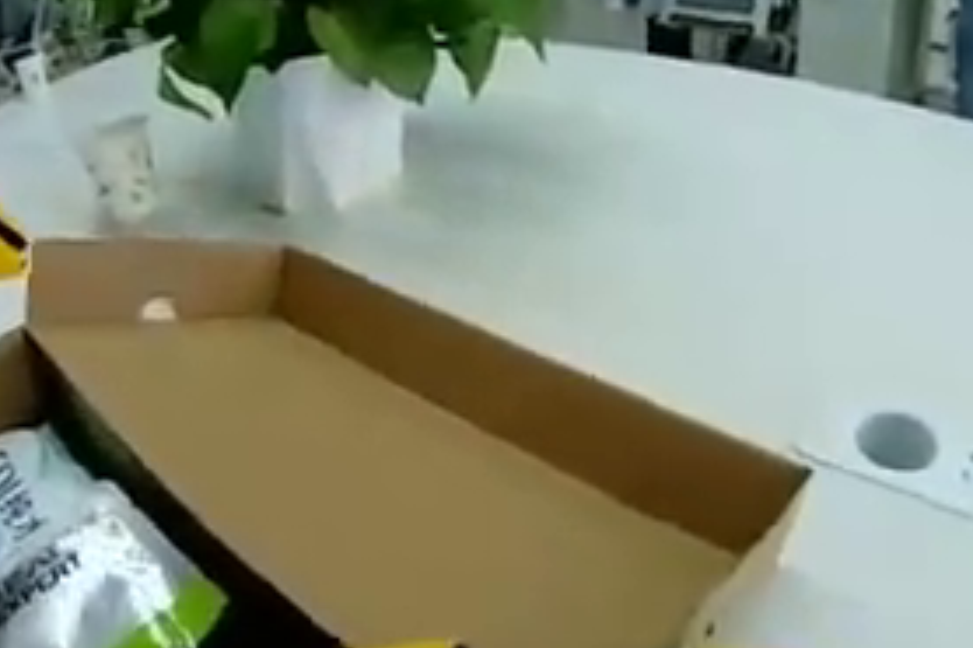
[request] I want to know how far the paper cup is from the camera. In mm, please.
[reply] 546
